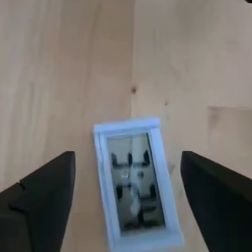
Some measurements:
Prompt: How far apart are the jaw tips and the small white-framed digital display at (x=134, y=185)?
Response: It's 1.4 centimetres.

